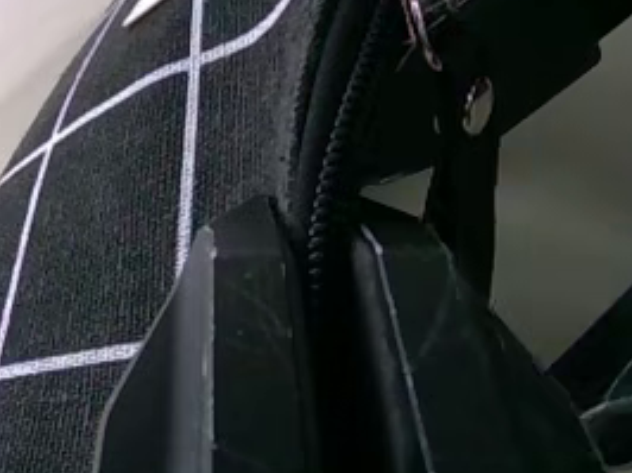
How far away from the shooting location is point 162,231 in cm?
11.9

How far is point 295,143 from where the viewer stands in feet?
0.318

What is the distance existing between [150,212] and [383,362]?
0.196 ft

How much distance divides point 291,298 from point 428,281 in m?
0.011

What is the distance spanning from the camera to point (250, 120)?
4.41 inches

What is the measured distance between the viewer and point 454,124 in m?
0.113

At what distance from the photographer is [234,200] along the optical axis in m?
0.108

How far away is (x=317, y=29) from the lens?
0.336ft

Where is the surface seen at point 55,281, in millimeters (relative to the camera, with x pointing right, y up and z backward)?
(-37, -6, -131)

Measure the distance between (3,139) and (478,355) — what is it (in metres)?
0.171

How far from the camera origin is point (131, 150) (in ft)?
0.432

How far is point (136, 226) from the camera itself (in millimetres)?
124

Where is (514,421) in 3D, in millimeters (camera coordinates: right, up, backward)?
(13, -13, -67)

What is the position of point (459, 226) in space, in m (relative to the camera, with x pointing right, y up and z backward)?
(0.018, 0.001, -0.121)

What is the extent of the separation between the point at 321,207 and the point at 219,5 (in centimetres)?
5.2

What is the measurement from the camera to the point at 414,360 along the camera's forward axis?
6.9 cm

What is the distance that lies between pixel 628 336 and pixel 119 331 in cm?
6.1
